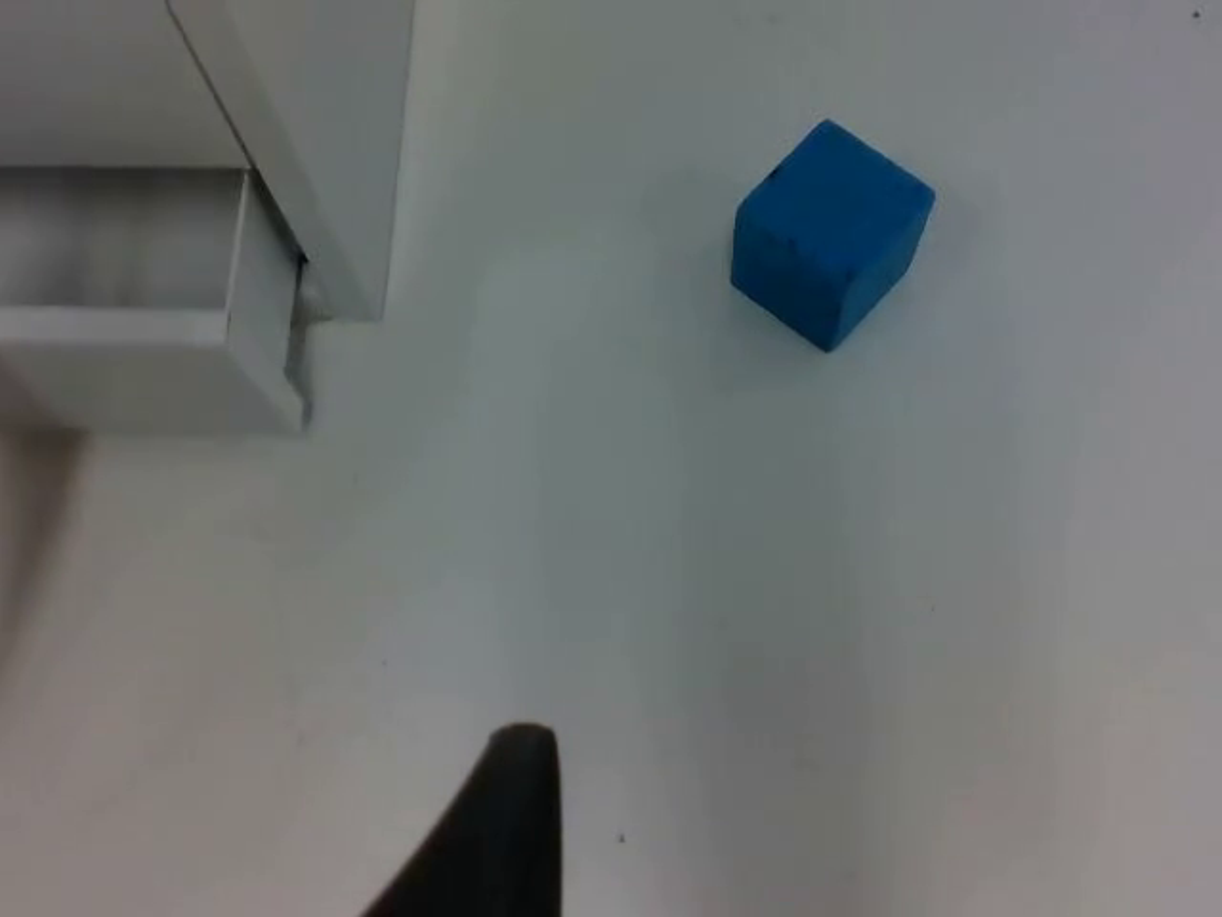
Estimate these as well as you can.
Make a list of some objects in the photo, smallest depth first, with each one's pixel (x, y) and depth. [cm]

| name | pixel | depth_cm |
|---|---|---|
| white drawer box | [84, 83] | 33.2 |
| blue cube | [835, 228] | 40.2 |
| white drawer box | [132, 300] | 44.6 |

